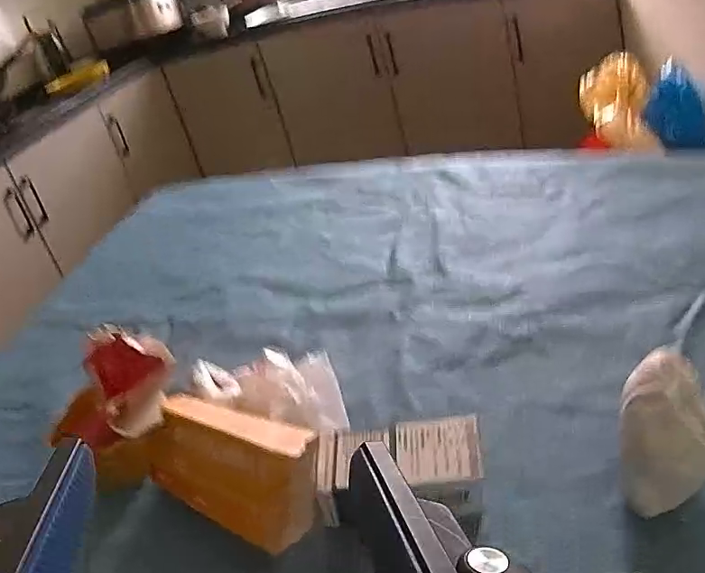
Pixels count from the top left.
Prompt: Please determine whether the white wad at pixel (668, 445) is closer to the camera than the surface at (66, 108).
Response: yep

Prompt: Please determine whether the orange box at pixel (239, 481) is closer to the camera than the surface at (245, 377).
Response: yep

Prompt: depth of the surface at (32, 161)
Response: 115.3 centimeters

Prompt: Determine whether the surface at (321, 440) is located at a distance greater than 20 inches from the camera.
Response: nope

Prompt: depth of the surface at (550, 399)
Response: 30.0 centimeters

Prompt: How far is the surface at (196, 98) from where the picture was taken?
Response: 171.6 centimeters

